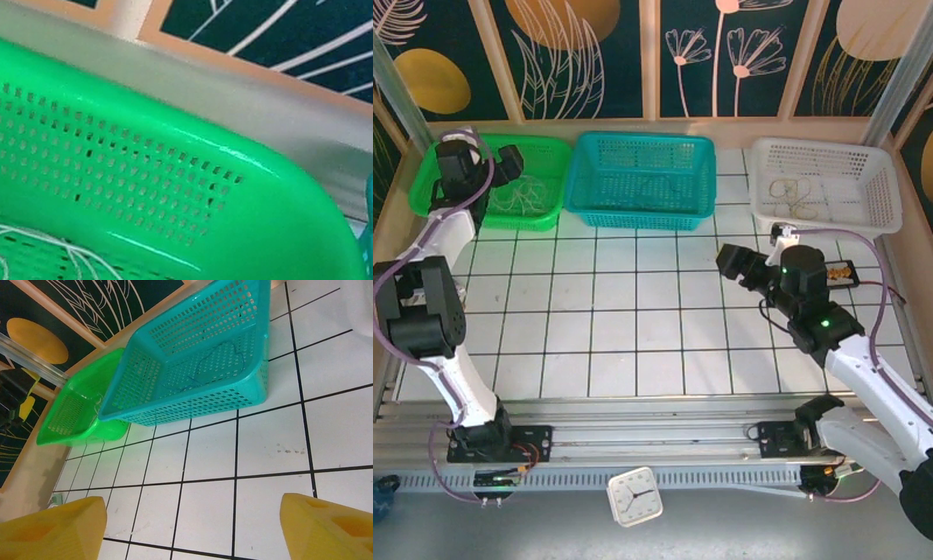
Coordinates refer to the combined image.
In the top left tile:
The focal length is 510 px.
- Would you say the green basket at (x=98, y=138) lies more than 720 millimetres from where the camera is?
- Nope
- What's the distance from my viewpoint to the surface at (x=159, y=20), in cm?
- About 30.7 centimetres
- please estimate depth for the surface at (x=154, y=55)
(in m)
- About 0.323 metres
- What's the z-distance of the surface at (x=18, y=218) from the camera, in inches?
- About 12.1 inches
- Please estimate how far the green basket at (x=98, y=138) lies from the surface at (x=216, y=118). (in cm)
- About 9.9 centimetres
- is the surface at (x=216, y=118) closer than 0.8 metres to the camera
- Yep
